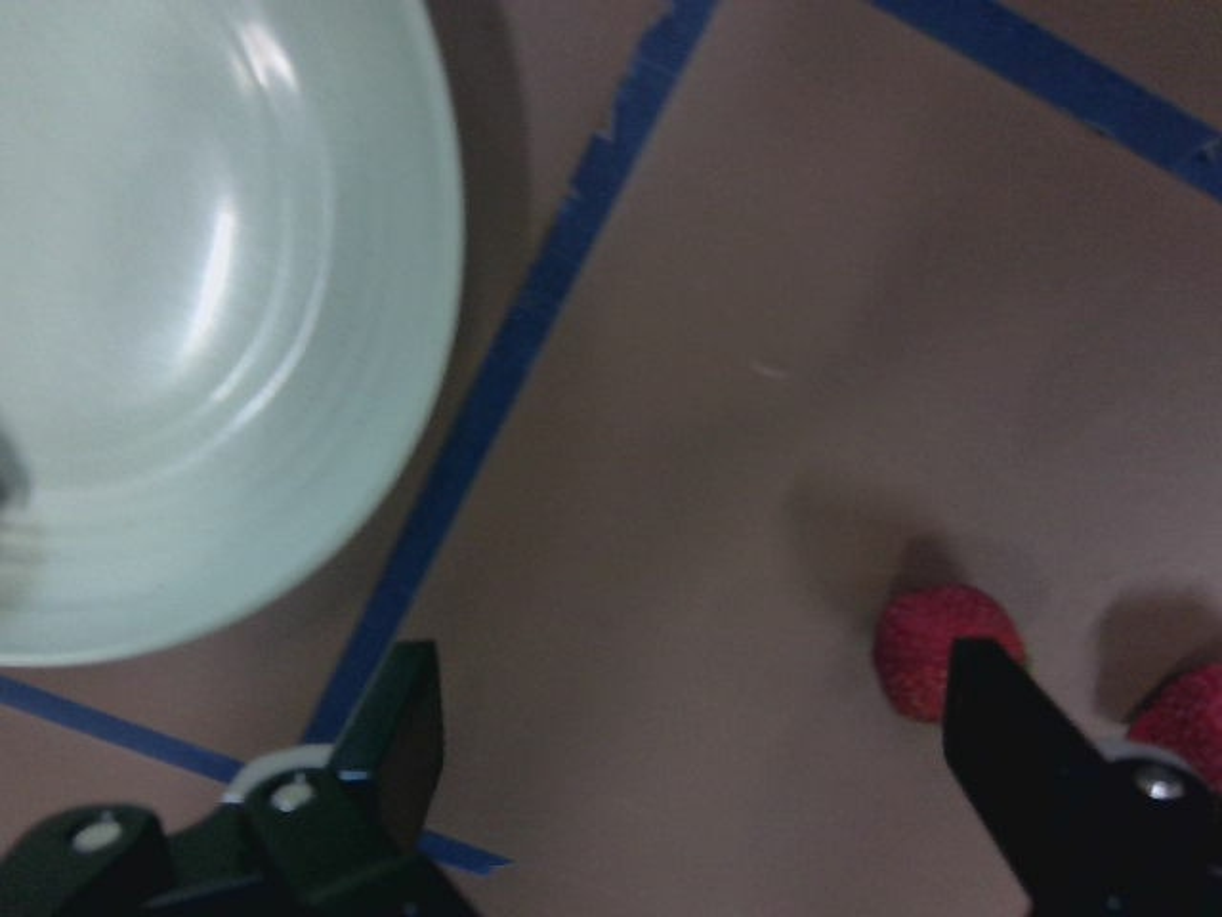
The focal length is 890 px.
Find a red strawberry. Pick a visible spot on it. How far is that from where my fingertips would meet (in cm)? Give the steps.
Where the fingertips would meet: at (690, 672), depth ≈ 15.9 cm
Red strawberry: at (919, 631), depth ≈ 18.5 cm
Forward = object depth − fingertip depth = 18.5 − 15.9 = 2.6 cm
Right of the fingertips ≈ 4.9 cm
Down from the fingertips ≈ -0.2 cm
Straight-line distance = √(forward² + right² + down²) = √(2.6² + 4.9² + (-0.2)²) = 5.6 cm
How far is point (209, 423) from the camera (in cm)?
18.7
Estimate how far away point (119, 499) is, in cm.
19.5
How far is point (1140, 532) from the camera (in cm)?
20.1
